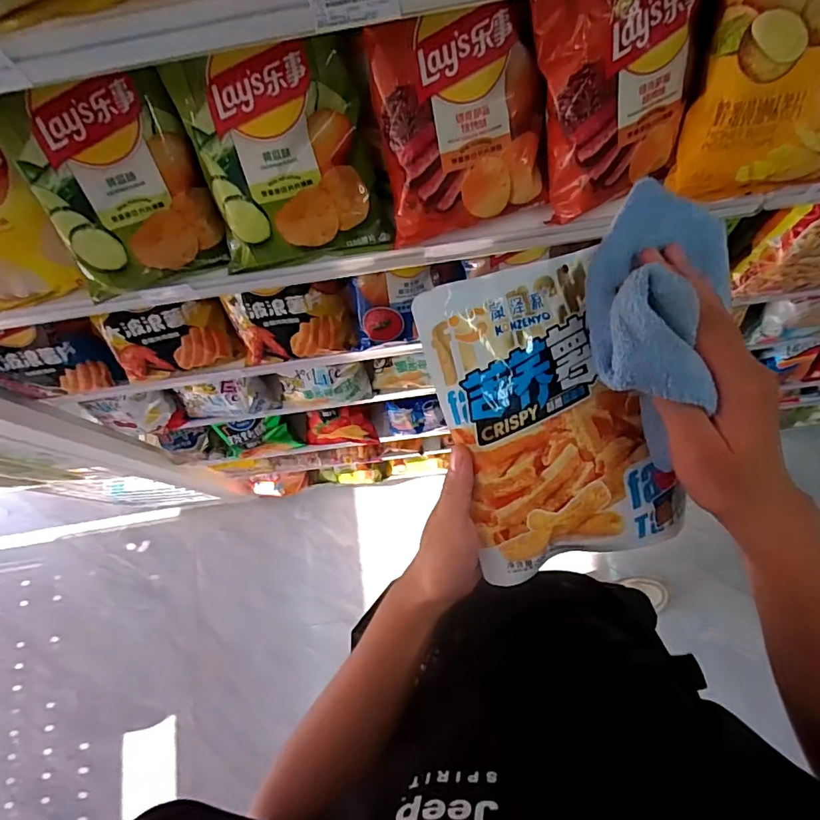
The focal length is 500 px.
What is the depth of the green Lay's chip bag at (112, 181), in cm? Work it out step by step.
Edge pixels: (73, 82), (157, 284)
Actual span ~ 19.2 cm
Span in the image = sqrt((157 - 73)**2 + (284 - 82)**2) = 219 px
Depth = focal length * actual span / span in the image = 500 * 19.2 / 219 = 43.8 cm
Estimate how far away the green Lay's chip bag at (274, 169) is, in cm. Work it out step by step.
Edge pixels: (249, 47), (303, 261)
Actual span ~ 19.3 cm
Span in the image = sqrt((303 - 249)**2 + (261 - 47)**2) = 221 px
Depth = focal length * actual span / span in the image = 500 * 19.3 / 221 = 43.7 cm
